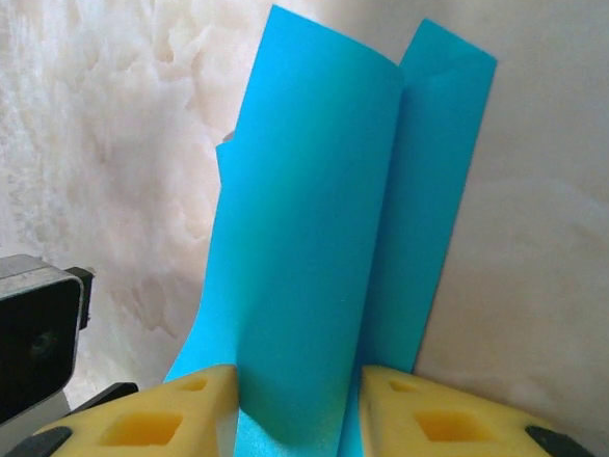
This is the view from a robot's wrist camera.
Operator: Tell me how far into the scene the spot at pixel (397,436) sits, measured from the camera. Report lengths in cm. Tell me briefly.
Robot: 6.4 cm from the camera.
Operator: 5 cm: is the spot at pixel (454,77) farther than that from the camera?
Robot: Yep.
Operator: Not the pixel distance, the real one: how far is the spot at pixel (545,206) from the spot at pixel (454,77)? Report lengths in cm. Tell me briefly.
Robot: ~2.6 cm
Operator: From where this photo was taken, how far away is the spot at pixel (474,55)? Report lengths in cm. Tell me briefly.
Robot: Close to 6.7 cm.
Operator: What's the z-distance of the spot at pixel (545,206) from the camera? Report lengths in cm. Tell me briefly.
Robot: Around 6.3 cm.
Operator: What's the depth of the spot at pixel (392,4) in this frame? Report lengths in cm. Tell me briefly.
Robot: Depth: 7.6 cm.
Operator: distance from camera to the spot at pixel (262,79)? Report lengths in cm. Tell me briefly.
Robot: Around 7.9 cm.
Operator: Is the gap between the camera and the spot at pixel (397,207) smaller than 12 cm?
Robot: Yep.
